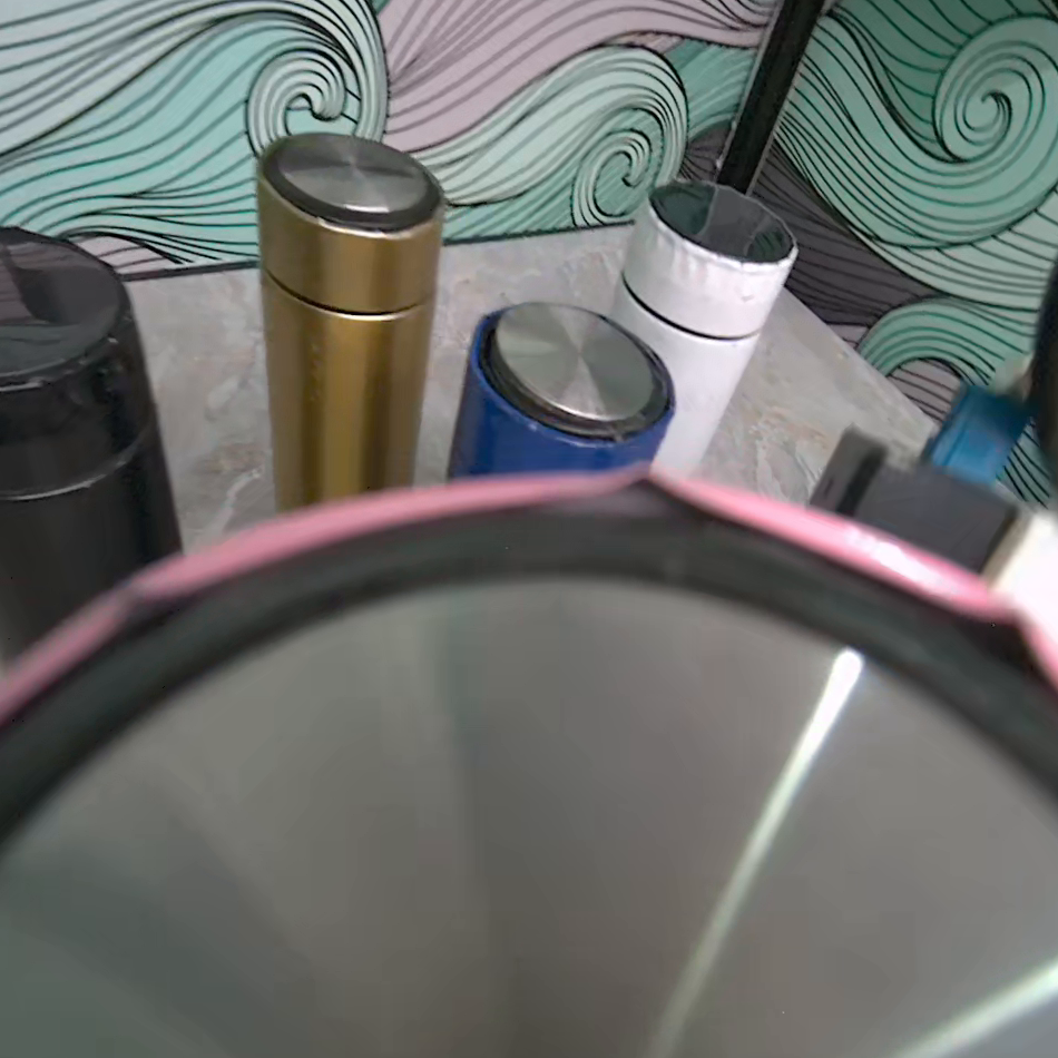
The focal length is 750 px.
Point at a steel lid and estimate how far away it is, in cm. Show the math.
Location: (570, 369)
Endpoints: (490, 339), (669, 404)
Size in pixels = sqrt((669 - 490)**2 + (404 - 339)**2) = 190 px
Physical size ~ 5.5 cm
Depth = focal length * physical size / size in pixels = 750 * 5.5 / 190 = 21.7 cm
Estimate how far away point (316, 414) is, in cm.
29.7
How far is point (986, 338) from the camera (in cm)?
70.6
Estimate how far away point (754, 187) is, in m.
0.839
